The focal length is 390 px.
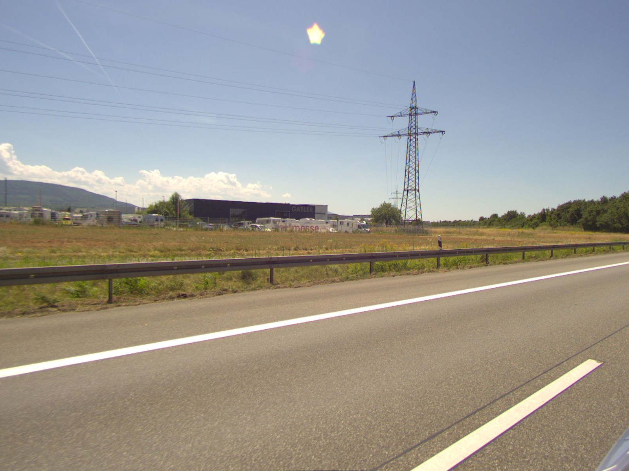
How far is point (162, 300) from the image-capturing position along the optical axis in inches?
330

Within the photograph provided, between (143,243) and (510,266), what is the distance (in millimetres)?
15917

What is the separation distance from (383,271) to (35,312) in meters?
9.73

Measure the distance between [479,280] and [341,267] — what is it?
5846mm

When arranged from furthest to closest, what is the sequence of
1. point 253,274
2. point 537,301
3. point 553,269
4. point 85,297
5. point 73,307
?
point 553,269 > point 253,274 > point 85,297 > point 537,301 > point 73,307

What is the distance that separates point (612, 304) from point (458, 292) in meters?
3.15

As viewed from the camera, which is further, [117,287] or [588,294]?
[117,287]

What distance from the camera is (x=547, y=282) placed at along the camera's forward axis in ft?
35.8

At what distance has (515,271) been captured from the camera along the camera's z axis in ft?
45.3

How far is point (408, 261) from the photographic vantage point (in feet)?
56.3

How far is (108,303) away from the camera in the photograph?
25.6 feet

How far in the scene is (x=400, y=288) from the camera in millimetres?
9937

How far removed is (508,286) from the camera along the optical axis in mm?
10340

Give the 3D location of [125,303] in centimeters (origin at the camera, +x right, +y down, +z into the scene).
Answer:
(-376, 131, 797)

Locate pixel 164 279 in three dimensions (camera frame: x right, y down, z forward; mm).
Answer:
(-4267, 1195, 11317)

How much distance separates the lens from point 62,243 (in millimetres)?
16208

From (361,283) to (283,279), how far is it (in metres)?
2.36

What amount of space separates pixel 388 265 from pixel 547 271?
5955mm

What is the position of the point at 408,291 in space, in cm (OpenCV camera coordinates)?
(231, 131, 947)

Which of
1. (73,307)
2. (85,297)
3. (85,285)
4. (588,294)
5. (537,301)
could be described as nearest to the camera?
(73,307)

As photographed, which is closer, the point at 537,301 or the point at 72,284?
the point at 537,301

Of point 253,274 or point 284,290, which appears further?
point 253,274

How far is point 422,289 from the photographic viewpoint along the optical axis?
9.80 meters
